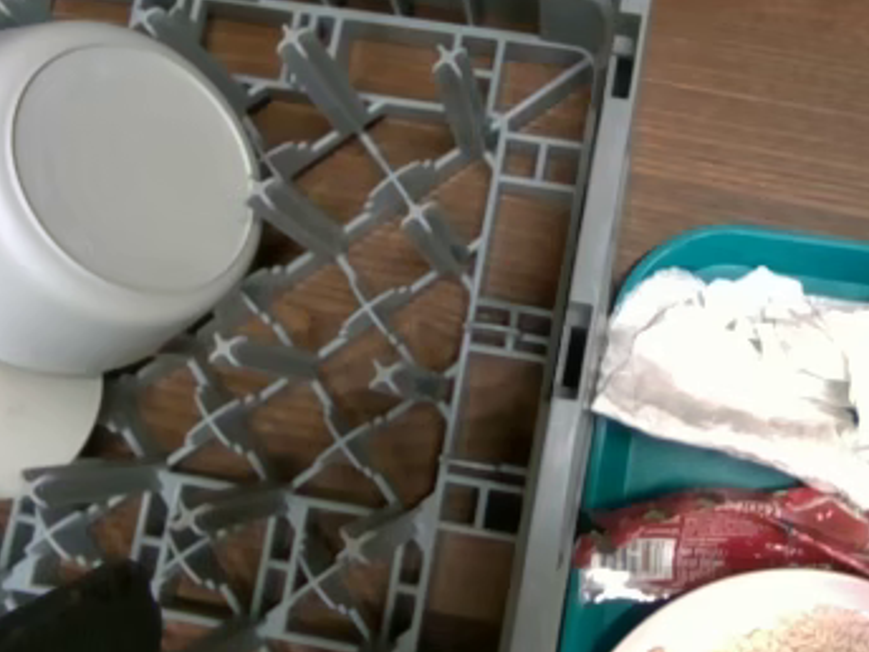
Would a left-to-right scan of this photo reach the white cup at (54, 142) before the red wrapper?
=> yes
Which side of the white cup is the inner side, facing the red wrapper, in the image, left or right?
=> right
